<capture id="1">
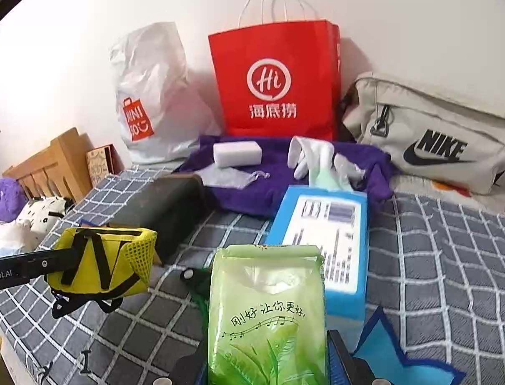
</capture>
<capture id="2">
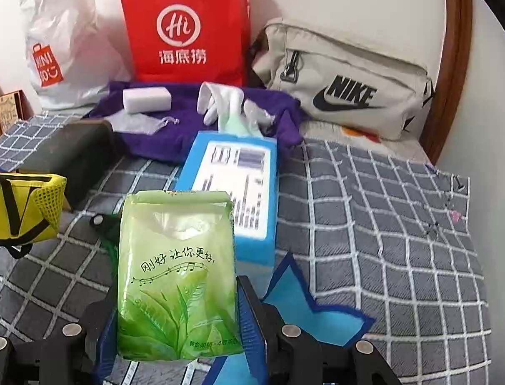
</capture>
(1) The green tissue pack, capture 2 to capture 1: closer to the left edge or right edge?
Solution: right edge
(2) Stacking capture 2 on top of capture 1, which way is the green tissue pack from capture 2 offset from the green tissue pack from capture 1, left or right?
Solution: left
